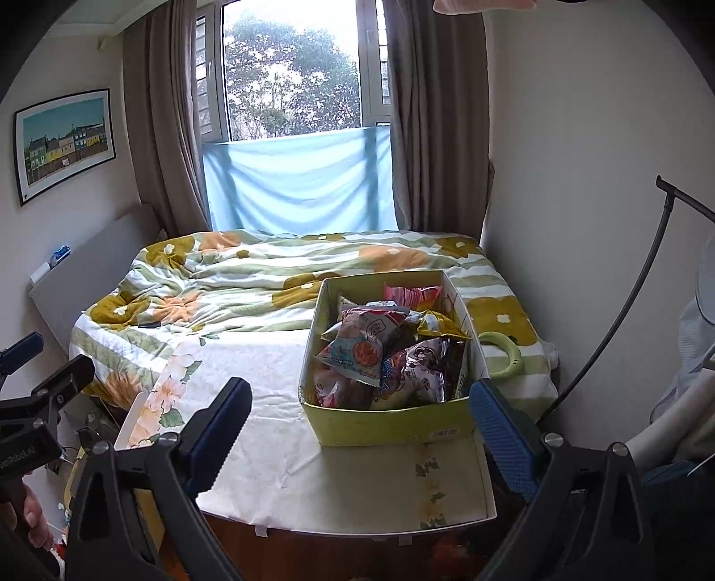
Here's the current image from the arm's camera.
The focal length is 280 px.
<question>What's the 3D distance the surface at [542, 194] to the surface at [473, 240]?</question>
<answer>around 54.5 centimetres</answer>
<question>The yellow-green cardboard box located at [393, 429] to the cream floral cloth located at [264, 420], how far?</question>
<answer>around 23.8 centimetres</answer>
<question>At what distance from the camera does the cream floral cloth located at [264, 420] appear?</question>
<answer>around 43.6 centimetres</answer>
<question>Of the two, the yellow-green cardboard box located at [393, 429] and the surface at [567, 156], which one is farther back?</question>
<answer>the surface at [567, 156]</answer>
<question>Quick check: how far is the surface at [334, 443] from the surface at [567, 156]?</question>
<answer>around 107.7 centimetres</answer>
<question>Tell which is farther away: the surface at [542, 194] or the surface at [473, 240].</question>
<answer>the surface at [473, 240]</answer>
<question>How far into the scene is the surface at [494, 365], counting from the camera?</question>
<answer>around 71.6 centimetres</answer>
